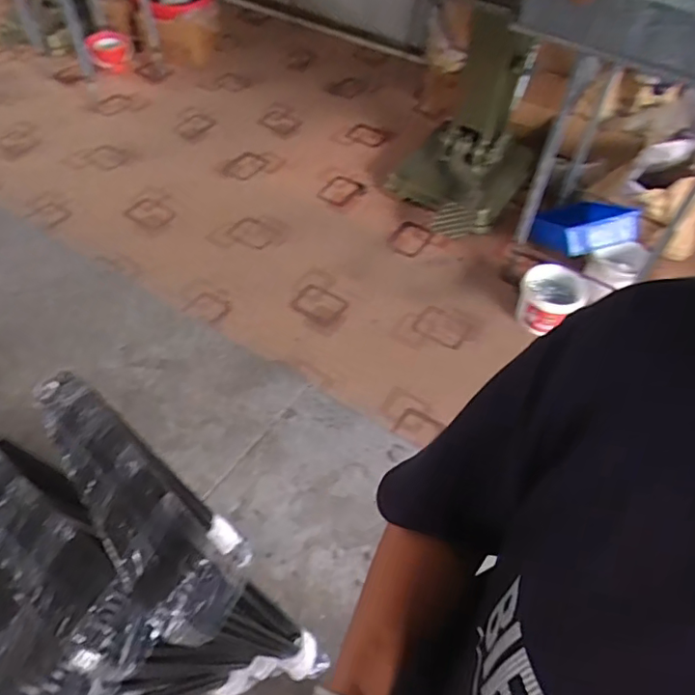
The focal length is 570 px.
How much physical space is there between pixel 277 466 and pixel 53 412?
94.3 cm

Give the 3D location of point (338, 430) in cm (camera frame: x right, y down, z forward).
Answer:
(-2.6, 23.6, 160.6)

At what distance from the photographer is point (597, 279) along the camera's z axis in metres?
1.81

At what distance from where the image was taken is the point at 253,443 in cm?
158.1

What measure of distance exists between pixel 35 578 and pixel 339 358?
1310 millimetres

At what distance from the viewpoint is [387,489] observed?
40.8 centimetres

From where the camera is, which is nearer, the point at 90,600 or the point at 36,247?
the point at 90,600

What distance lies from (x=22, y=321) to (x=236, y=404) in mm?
864

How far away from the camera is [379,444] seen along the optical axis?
5.170ft

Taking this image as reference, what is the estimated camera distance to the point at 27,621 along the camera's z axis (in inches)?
20.49

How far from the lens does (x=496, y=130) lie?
216.1cm

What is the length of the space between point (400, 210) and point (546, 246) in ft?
2.04

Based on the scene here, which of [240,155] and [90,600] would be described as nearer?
[90,600]

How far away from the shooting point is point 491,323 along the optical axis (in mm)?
1856

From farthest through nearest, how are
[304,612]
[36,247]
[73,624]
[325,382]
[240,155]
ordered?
[240,155]
[36,247]
[325,382]
[304,612]
[73,624]

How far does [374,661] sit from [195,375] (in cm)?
142.3

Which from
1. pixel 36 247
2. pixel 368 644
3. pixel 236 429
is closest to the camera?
pixel 368 644

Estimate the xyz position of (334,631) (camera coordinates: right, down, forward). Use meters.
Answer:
(-0.030, 0.650, 1.296)

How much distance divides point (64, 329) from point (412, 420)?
1197mm

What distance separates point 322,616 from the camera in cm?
131.3

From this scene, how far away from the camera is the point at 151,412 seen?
1.61 metres

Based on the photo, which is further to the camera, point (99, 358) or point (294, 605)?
point (99, 358)

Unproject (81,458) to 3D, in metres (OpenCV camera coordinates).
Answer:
(-0.282, 0.117, 0.601)
